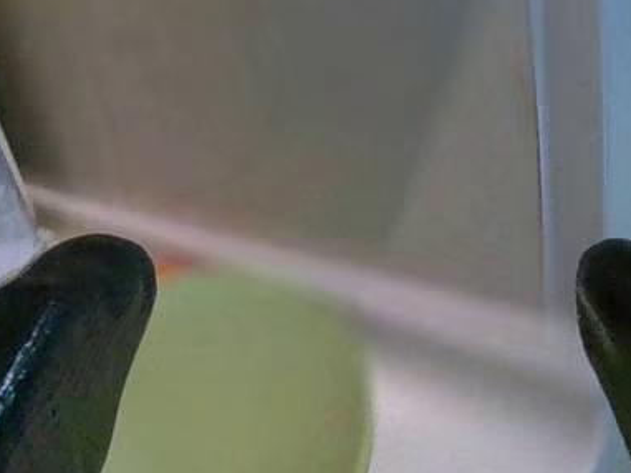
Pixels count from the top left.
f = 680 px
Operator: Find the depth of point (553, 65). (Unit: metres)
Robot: 0.171 m.
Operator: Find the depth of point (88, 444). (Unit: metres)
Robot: 0.079 m.
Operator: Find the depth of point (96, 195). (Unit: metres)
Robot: 0.405 m.
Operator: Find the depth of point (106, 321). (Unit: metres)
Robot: 0.083 m.
